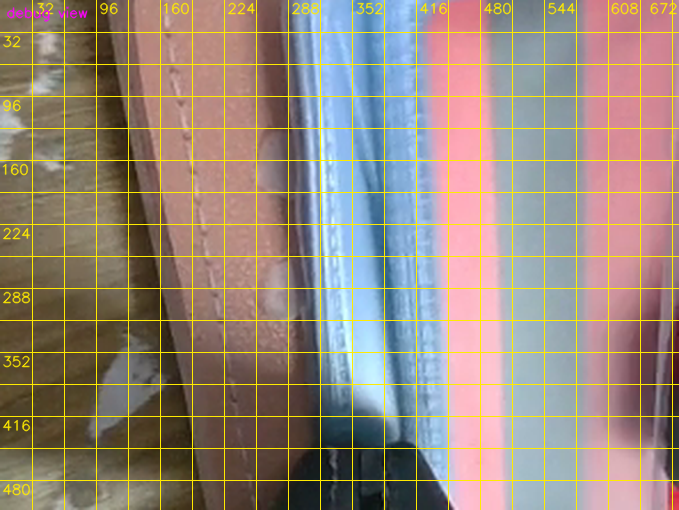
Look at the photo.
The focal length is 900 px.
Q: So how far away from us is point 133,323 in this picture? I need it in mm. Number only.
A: 83
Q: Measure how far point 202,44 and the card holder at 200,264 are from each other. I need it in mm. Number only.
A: 20
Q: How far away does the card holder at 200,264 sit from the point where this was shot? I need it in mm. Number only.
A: 82
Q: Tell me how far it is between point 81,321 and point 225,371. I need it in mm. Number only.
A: 14
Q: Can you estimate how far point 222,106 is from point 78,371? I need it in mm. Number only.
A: 27
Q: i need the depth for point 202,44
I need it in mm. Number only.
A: 75
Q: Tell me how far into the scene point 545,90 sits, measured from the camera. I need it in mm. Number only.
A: 87
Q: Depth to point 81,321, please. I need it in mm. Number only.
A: 80
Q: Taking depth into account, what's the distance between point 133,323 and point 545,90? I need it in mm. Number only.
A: 45
